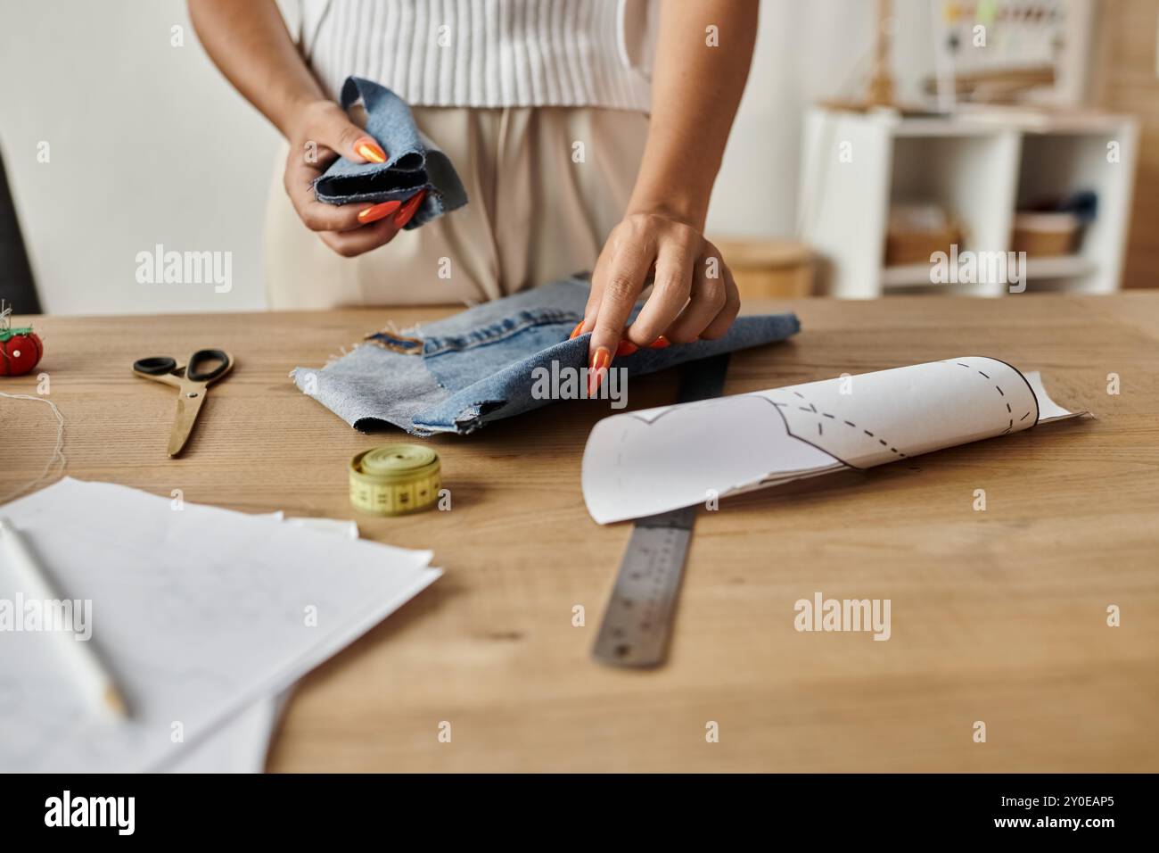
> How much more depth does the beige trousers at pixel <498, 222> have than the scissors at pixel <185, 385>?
11.1 inches
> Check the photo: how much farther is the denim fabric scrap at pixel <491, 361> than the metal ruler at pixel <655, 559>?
10.0 inches
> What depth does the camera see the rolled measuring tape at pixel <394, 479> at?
36.2 inches
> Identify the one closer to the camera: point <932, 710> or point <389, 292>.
point <932, 710>
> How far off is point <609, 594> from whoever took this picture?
33.4 inches
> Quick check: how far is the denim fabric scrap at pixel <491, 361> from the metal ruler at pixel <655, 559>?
11.9 inches
